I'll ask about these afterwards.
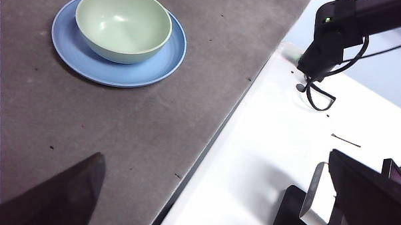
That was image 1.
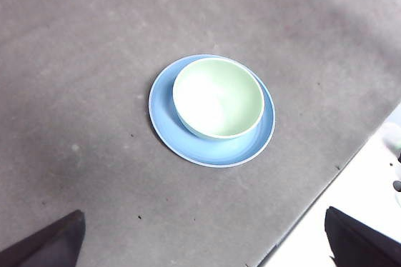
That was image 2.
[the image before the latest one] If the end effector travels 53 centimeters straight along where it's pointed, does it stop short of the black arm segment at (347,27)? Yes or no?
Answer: no
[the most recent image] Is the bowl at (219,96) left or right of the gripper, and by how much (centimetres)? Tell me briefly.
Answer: 2.0 centimeters to the right, roughly.
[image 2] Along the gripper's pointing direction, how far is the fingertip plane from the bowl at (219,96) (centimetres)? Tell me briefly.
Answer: About 42.0 centimeters along the axis.
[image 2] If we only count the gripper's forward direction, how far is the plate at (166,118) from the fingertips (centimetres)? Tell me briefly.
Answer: About 37.9 centimeters, forward only.
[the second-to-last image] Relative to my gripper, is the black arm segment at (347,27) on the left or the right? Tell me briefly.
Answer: Right, judging by the image.
